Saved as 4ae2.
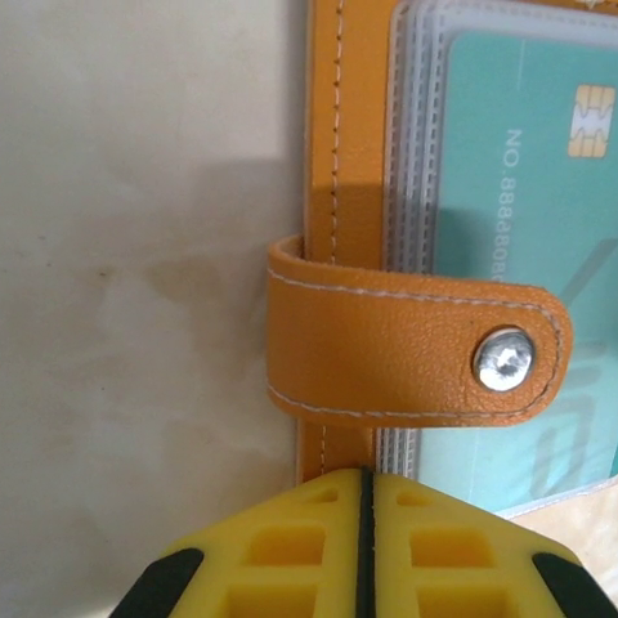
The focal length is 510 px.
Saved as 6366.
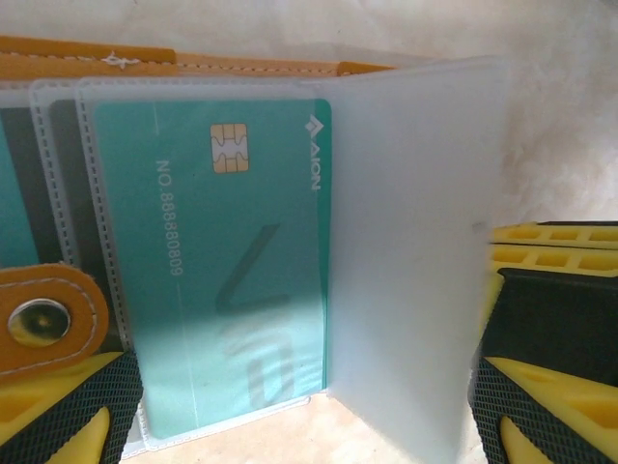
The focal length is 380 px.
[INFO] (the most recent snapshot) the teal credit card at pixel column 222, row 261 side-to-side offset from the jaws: 0.020 meters left
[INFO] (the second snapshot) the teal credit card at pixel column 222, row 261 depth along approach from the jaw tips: 0.012 meters
